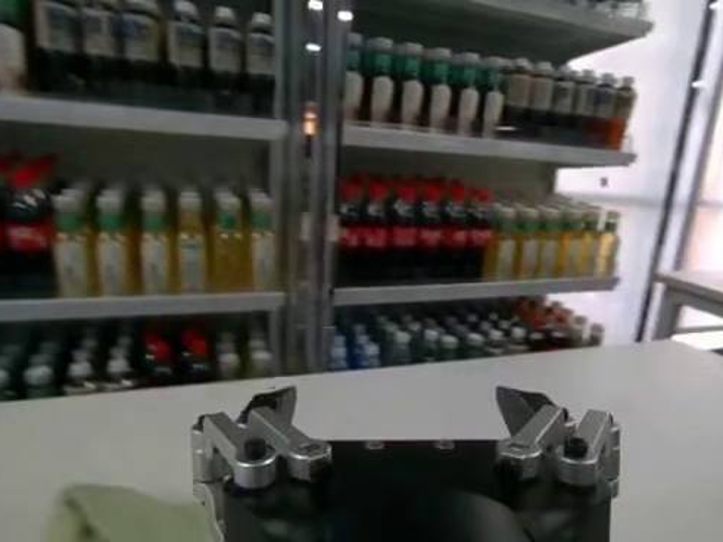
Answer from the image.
Looking through the camera, the surface at 636,78 is about 6.5 ft away.
The camera's distance to the surface at 523,93 is greater than its distance to the surface at 246,115 by 0.6 ft.
Going straight from the surface at 251,89 to the surface at 499,280 covers 2.5 ft.
The range from the camera to the surface at 251,89 is 3.3 ft.
From where the picture was taken, the surface at 691,255 is about 7.7 ft away.
In this image, the depth of the surface at 324,268 is roughly 3.2 ft.
The surface at 499,280 is at a depth of 4.2 ft.
